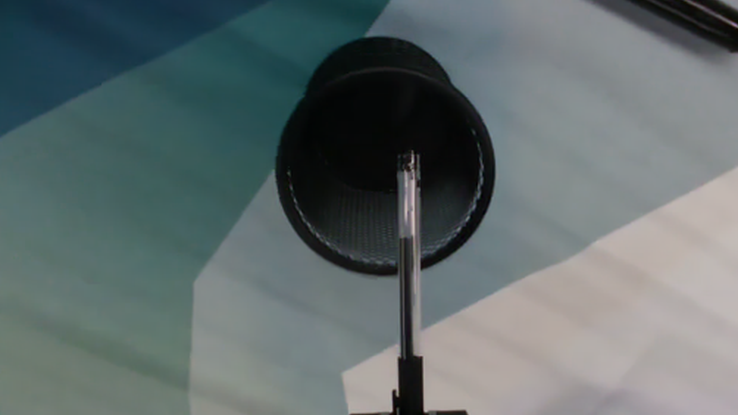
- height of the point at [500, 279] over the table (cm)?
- 0.0 centimetres
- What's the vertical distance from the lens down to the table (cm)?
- 35.7 centimetres
